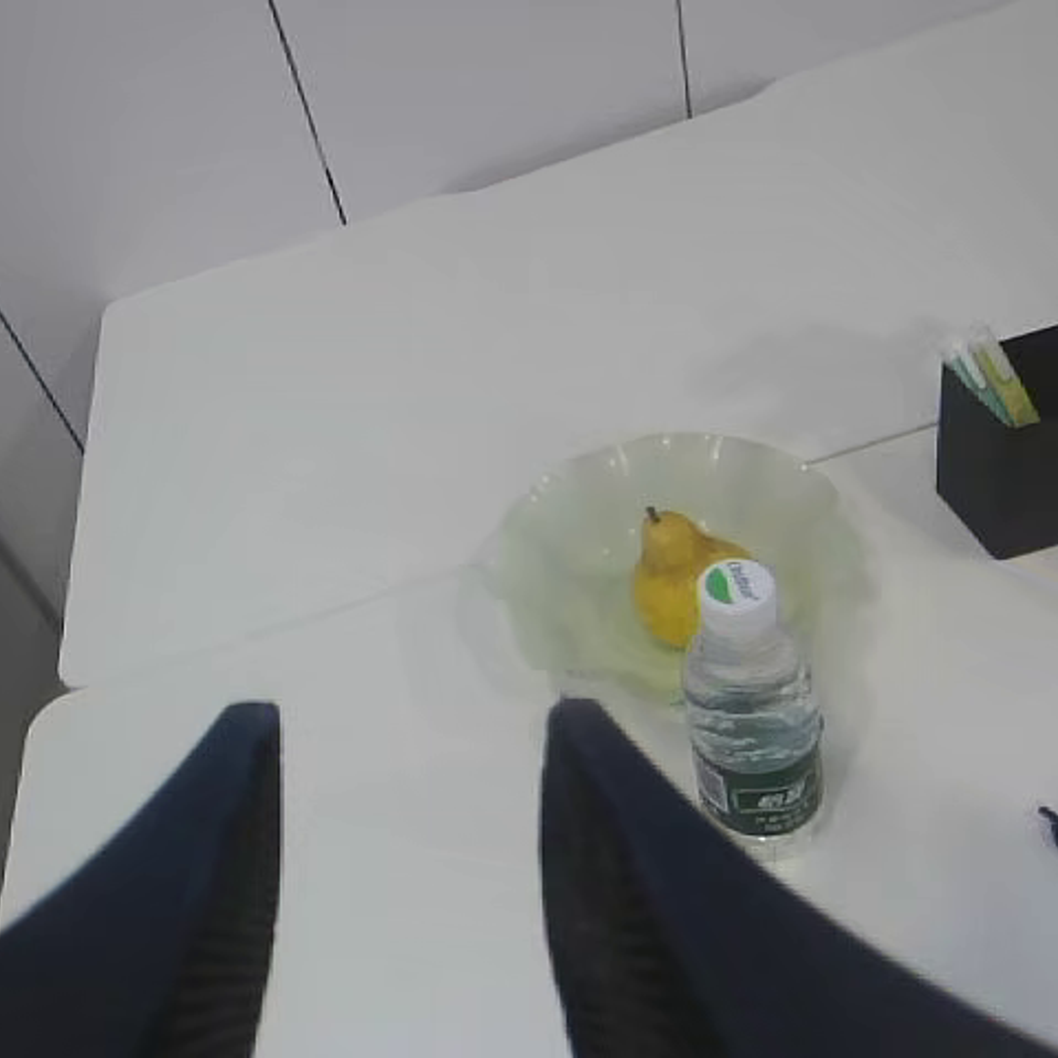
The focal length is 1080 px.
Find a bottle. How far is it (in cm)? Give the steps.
Location: (752, 710)
Edge pixels: (689, 720), (812, 698)
Apparent size = √((812 − 689)² + (720 − 698)²) = 125 px
True size ≈ 5.4 cm
Depth = focal length × true size / apparent size = 1080 × 5.4 / 125 = 46.7 cm
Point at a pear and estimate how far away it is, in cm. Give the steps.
Location: (675, 556)
Edge pixels: (646, 627), (701, 529)
Apparent size = √((701 − 646)² + (627 − 529)²) = 112 px
True size ≈ 6.8 cm
Depth = focal length × true size / apparent size = 1080 × 6.8 / 112 = 65.6 cm
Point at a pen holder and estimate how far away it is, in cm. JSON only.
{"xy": [1012, 483], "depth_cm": 60.5}
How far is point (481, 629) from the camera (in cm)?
72.0
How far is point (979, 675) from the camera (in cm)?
59.4
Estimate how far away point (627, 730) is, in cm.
62.8
